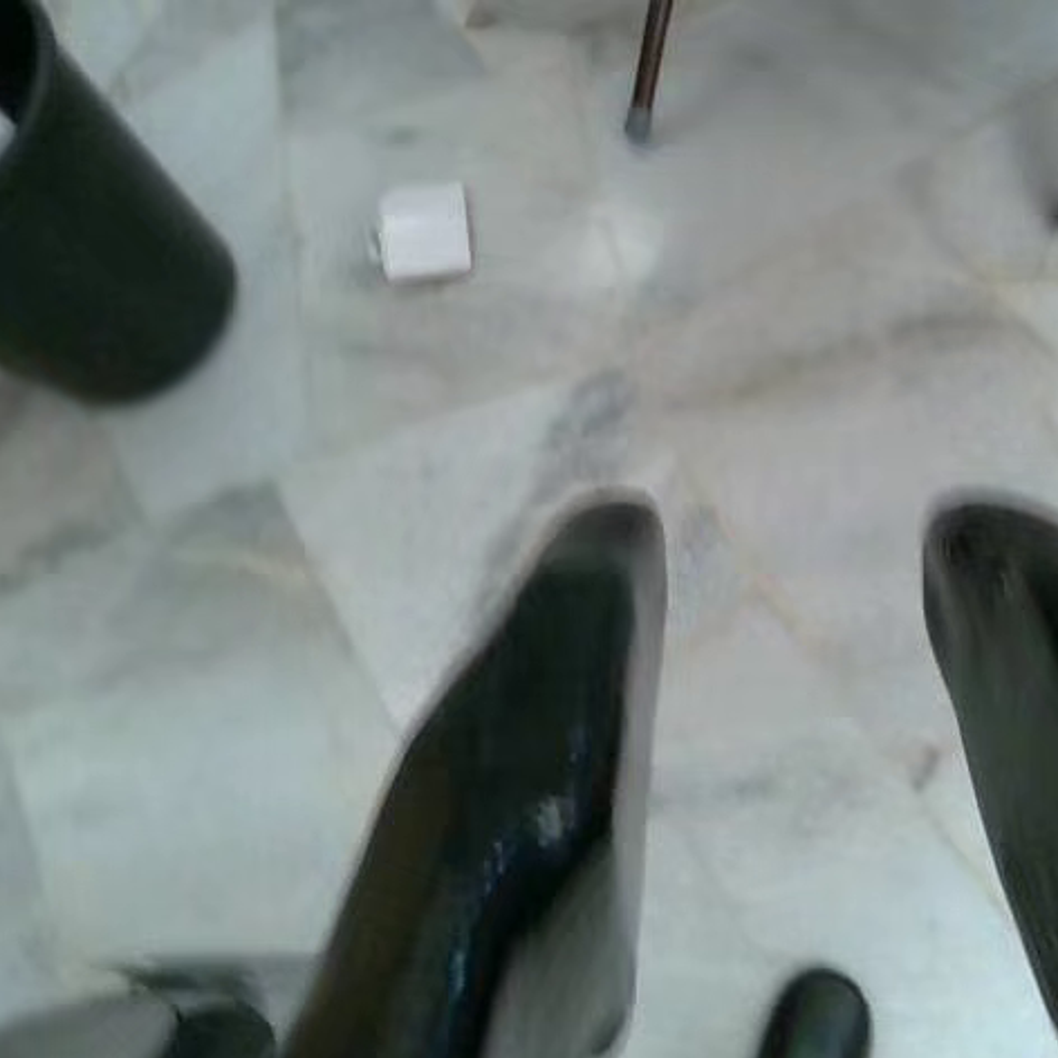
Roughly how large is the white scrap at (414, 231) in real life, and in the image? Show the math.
Physical size ~ 8.9 cm
Endpoints: (375, 235), (471, 227)
Apparent size = sqrt((471 - 375)**2 + (235 - 227)**2) = 96 px
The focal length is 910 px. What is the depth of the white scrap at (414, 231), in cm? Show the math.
Depth = focal length * physical size / apparent size = 910 * 8.9 / 96 = 84.4 cm
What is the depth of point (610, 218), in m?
0.852
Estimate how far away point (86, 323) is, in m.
0.796
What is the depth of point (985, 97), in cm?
83.7
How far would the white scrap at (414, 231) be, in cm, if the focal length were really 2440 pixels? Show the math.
Depth = focal length * physical size / apparent size = 2440 * 8.9 / 96 = 226.2 cm
